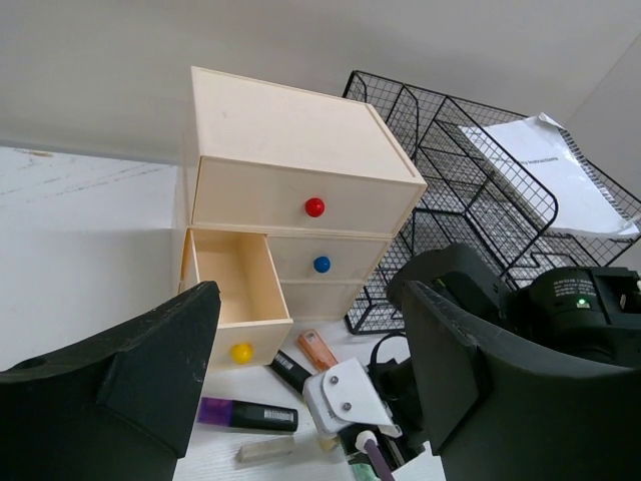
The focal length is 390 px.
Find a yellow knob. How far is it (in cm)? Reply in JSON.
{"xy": [241, 351], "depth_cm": 33.3}
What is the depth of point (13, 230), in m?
0.48
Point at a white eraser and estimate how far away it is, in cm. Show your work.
Location: (278, 446)
Edge pixels: (237, 455), (294, 443)
Size in pixels = sqrt((294 - 237)^2 + (455 - 443)^2) = 58 px
Physical size: about 5.7 cm
Distance from the camera = focal length * physical size / size in pixels = 390 * 5.7 / 58 = 38.3 cm
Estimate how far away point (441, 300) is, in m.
0.12
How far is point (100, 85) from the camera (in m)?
0.58
